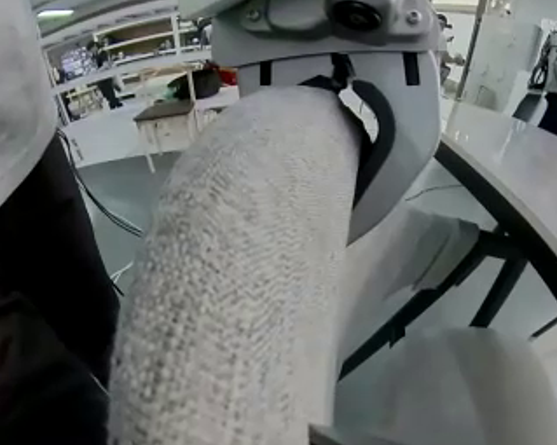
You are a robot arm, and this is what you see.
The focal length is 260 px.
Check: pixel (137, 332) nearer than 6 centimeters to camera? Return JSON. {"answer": false}
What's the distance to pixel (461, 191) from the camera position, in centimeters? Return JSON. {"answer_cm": 185.2}
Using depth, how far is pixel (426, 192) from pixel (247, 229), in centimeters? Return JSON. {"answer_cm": 199.0}
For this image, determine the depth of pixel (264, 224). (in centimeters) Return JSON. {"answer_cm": 13.0}
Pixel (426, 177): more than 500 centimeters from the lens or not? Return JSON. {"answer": false}
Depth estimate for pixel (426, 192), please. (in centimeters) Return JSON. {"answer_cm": 179.4}
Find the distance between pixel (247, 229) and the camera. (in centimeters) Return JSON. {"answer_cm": 12.7}
